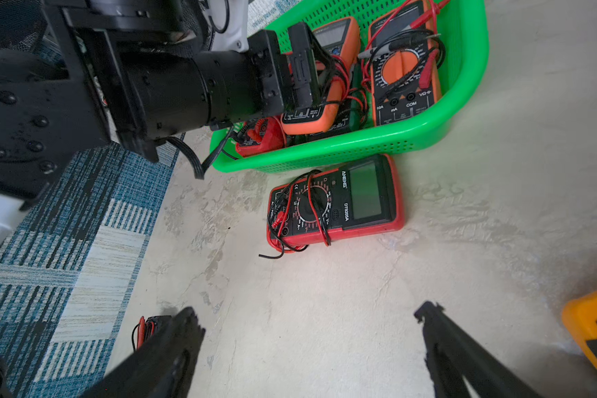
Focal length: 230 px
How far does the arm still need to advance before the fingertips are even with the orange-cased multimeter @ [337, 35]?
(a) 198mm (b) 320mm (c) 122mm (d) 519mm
b
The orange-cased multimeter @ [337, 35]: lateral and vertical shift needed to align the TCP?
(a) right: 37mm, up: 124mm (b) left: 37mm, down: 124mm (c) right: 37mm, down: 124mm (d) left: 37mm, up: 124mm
a
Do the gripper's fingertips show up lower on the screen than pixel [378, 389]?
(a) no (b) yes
a
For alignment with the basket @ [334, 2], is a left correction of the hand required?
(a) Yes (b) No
b
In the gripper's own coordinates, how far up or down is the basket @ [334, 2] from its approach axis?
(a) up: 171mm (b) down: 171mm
a
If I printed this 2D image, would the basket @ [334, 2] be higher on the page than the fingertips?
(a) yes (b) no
a
